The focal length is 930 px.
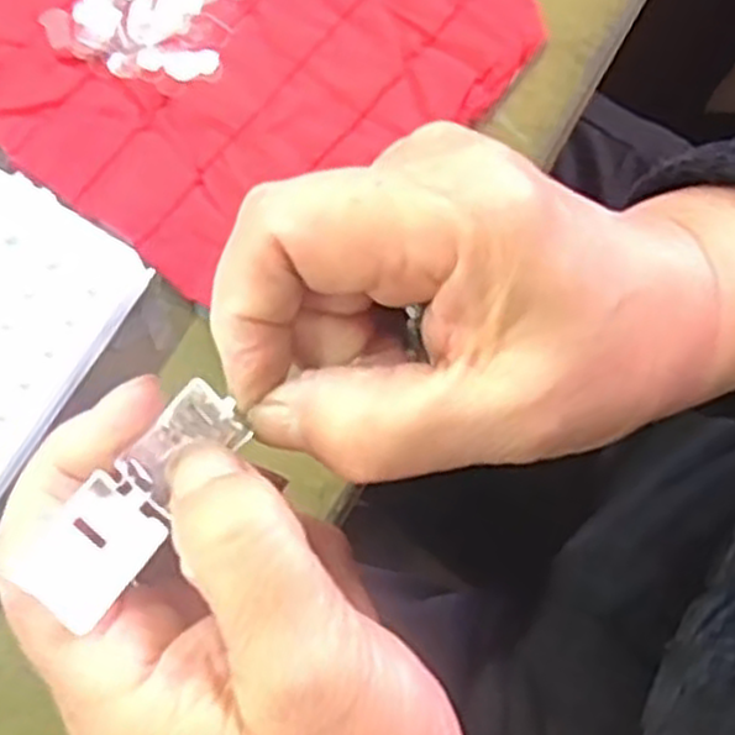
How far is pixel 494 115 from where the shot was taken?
0.321 metres

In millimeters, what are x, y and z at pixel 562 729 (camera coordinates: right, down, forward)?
(72, 135, 354)

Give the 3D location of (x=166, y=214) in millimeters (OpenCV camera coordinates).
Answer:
(-67, -51, 304)

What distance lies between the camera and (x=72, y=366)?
0.911 ft

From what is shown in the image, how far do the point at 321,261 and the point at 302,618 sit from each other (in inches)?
2.66

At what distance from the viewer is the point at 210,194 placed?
307mm

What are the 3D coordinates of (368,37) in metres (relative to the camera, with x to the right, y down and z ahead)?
(0.000, -0.114, 0.324)

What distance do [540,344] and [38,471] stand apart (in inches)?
4.00

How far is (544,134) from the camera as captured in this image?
1.063ft

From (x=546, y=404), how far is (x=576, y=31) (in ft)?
0.636

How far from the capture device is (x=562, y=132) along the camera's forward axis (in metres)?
0.326

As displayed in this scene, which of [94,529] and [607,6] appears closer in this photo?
[94,529]

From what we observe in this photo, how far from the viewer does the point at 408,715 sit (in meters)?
0.176

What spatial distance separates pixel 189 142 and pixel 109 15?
0.057m

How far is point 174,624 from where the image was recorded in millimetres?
185

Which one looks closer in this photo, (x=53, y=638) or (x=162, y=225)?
(x=53, y=638)

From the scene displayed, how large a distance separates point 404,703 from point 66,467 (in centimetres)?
8.0

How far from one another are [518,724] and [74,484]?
238 millimetres

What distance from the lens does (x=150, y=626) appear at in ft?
0.584

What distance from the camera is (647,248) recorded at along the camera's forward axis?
0.684 feet

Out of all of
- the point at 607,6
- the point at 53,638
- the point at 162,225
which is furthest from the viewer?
the point at 607,6

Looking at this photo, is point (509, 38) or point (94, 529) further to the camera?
point (509, 38)

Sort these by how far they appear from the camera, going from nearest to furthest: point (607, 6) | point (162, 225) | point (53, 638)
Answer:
point (53, 638) < point (162, 225) < point (607, 6)
